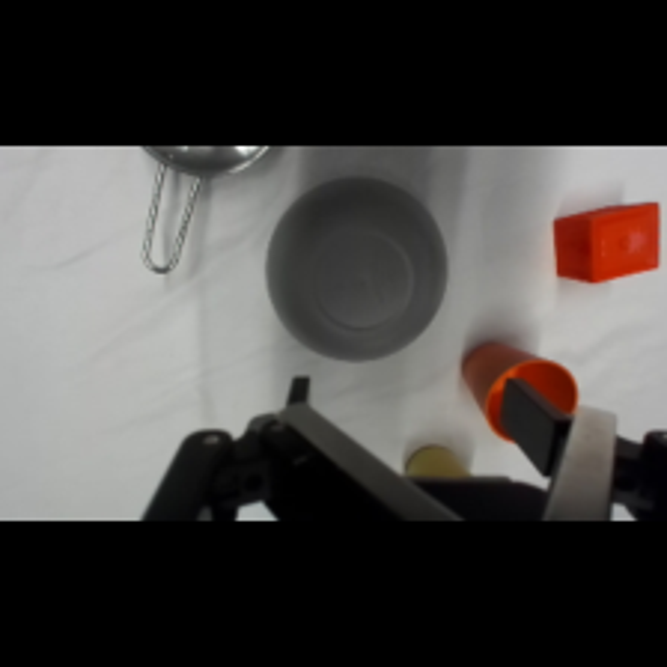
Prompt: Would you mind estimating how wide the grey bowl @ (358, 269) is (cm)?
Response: Roughly 16.1cm.

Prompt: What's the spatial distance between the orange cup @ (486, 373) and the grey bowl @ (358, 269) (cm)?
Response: Straight line: 15.5cm.

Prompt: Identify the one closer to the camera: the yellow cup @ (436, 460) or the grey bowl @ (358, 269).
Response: The grey bowl is nearer.

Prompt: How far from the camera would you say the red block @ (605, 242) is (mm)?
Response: Somewhere near 309mm.

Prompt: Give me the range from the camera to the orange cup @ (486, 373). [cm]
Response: That's 33.4cm.

